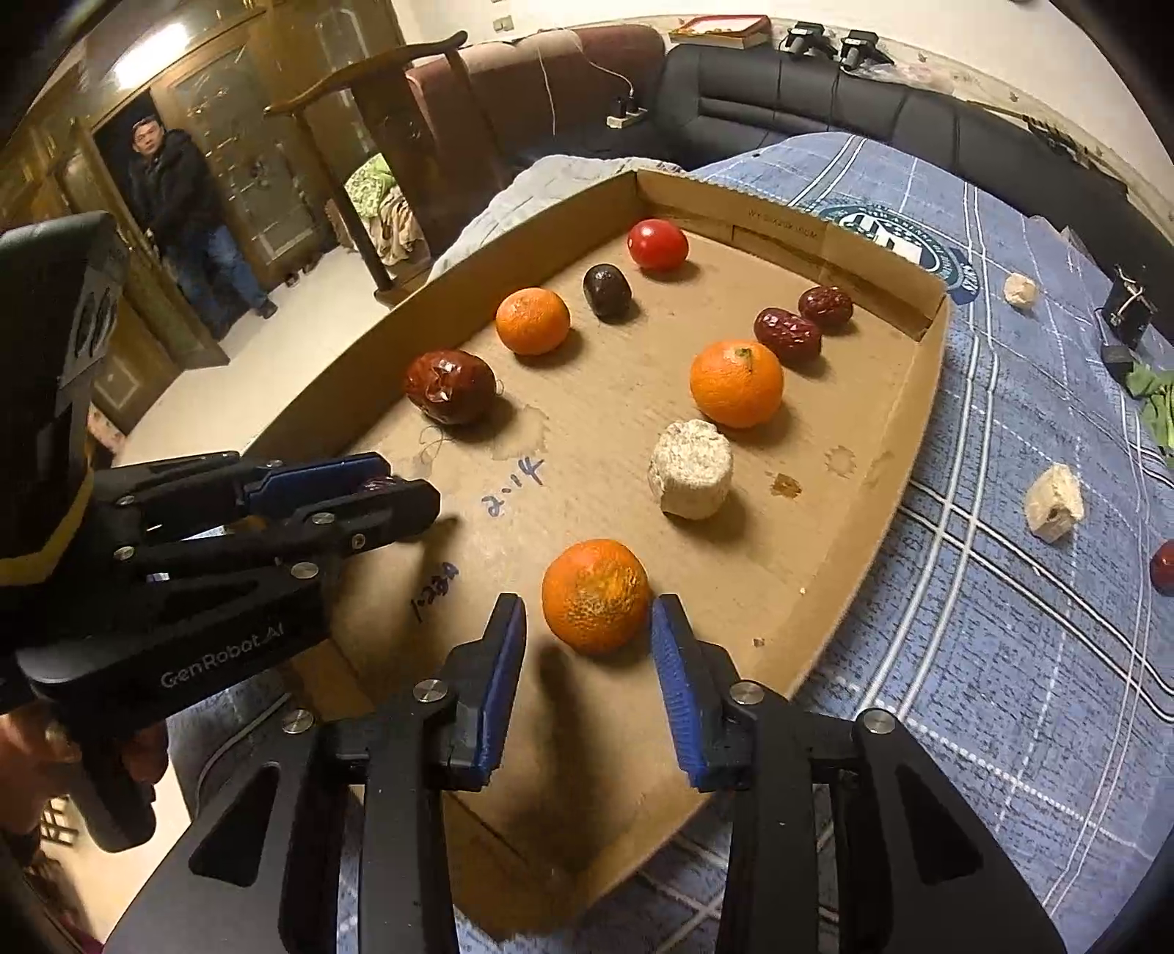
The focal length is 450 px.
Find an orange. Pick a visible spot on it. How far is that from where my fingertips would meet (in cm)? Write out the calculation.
Where the fingertips would meet: at (586, 614), depth ≈ 12.9 cm
Orange: at (596, 596), depth ≈ 11.2 cm
Ahead = object depth - fingertip depth = 11.2 - 12.9 = -1.7 cm
Right of the fingertips ≈ 0.2 cm
Down from the fingertips ≈ -0.9 cm
Straight-line distance = √(ahead² + right² + down²) = √((-1.7)² + 0.2² + (-0.9)²) = 1.9 cm
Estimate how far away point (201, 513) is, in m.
0.12
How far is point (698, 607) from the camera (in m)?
0.13
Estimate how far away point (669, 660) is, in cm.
9.6
